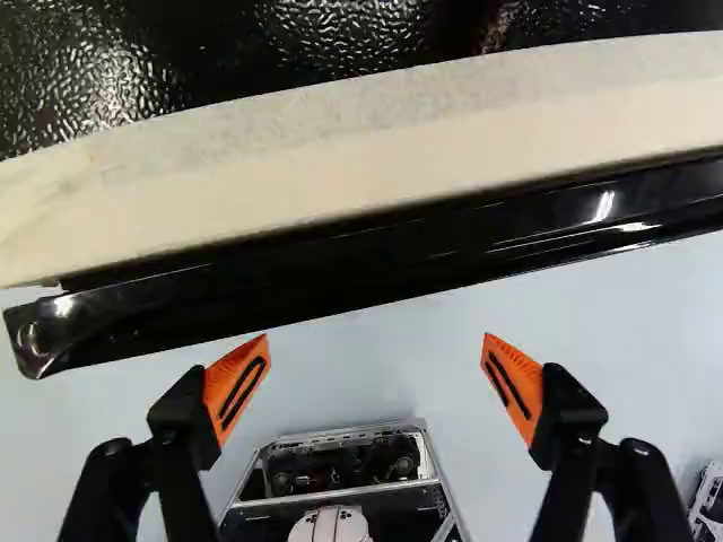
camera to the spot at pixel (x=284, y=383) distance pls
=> ~922 mm
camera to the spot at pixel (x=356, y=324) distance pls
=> ~927 mm
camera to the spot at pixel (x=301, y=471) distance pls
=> ~814 mm
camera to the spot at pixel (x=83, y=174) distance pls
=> ~104 mm
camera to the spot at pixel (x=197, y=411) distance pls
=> ~113 mm
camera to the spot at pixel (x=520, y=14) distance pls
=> ~115 mm
